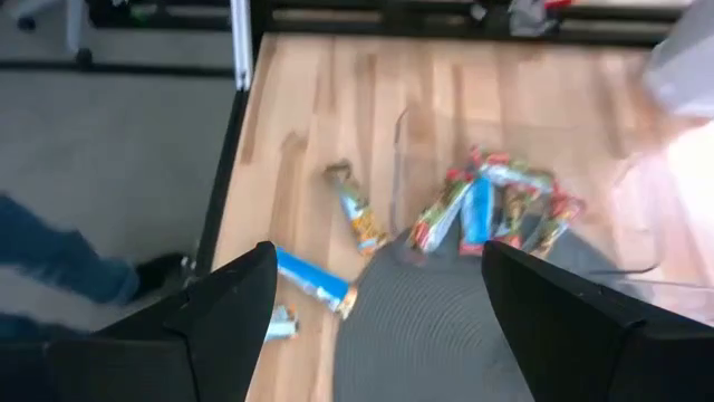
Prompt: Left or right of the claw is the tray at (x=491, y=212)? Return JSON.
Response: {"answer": "right"}

